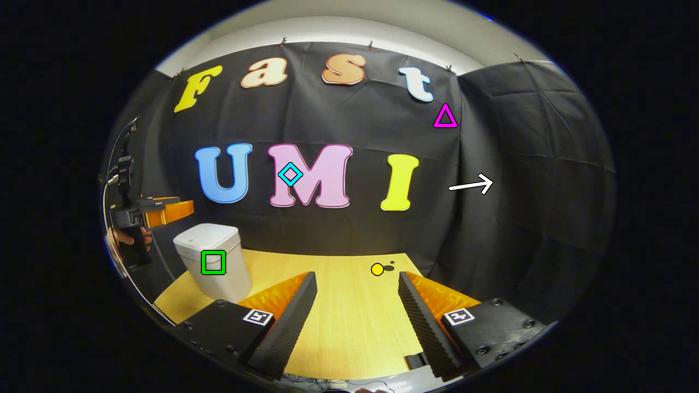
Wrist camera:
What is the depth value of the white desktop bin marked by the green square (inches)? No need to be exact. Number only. 13
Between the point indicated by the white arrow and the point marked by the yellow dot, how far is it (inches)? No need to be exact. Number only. 30
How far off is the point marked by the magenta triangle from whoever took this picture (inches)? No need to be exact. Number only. 28
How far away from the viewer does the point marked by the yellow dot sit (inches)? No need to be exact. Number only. 30
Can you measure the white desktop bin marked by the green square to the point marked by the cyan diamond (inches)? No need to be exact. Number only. 20
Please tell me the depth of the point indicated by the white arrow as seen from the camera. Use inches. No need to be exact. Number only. 26
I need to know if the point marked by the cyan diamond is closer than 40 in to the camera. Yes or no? yes
